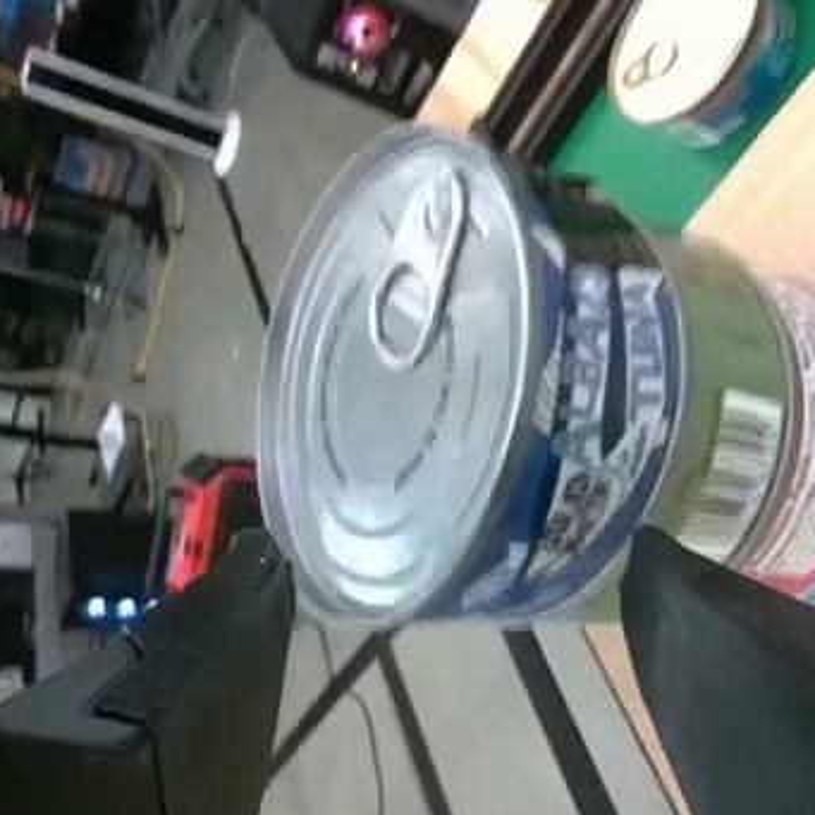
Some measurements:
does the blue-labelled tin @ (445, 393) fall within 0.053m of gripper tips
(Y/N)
Y.
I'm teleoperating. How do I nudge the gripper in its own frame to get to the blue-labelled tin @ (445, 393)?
0.001m left, then 0.021m up, then 0.017m forward.
